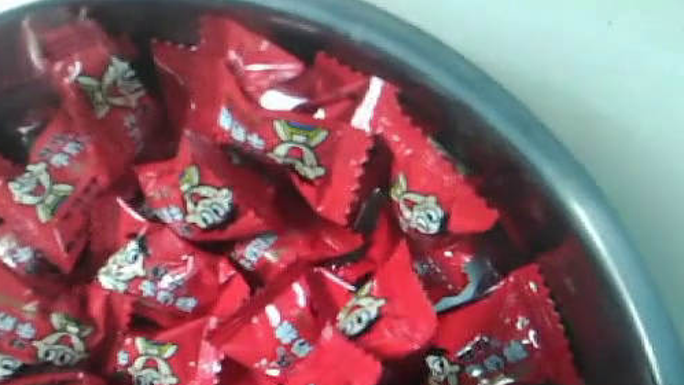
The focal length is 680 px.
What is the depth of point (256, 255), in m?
0.16
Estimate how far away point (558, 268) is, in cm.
14.2
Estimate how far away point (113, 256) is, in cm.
16.1
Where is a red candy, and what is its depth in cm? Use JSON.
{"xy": [500, 344], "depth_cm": 15.0}
